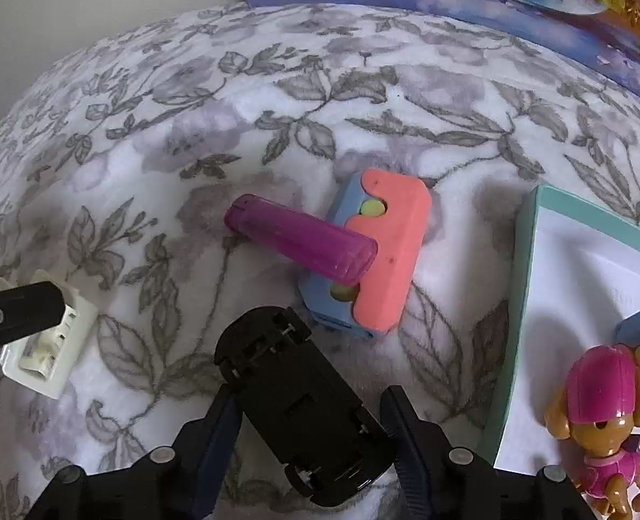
Input: From the camera, how far is the spot at (423,309)?
Output: Approx. 13.1 centimeters
Input: At what distance from the camera does the spot at (44,413) appear?
Output: Approx. 12.4 centimeters
Input: farther from camera: the spot at (525,84) or the spot at (301,22)?
Output: The spot at (301,22)
Input: The spot at (28,278) is how far from the camera?
Output: Approx. 16.8 centimeters
